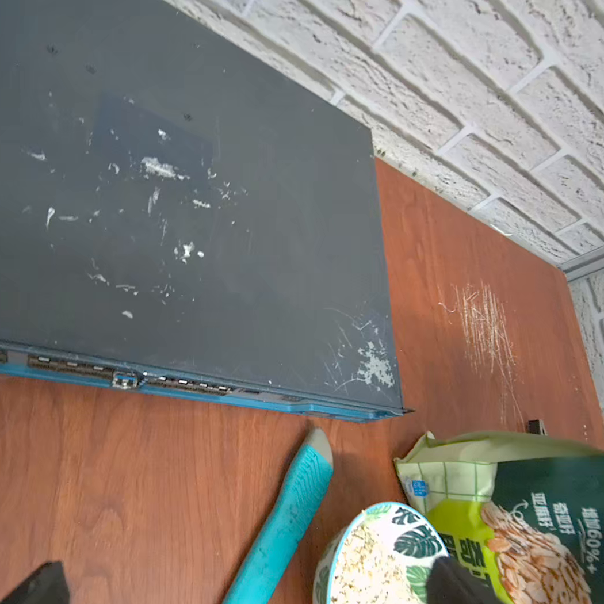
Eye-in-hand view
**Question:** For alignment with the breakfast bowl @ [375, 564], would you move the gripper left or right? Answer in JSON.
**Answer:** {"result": "right"}

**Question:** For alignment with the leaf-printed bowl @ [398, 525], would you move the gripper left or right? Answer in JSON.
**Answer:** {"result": "right"}

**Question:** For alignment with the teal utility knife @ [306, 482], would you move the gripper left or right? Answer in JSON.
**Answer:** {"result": "right"}

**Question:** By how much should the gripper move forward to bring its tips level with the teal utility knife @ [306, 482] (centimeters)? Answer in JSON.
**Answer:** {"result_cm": 15.3}

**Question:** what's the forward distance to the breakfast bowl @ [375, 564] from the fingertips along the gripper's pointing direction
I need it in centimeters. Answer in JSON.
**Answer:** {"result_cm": 12.4}

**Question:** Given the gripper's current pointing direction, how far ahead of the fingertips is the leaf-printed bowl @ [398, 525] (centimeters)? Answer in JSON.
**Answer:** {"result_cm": 13.8}

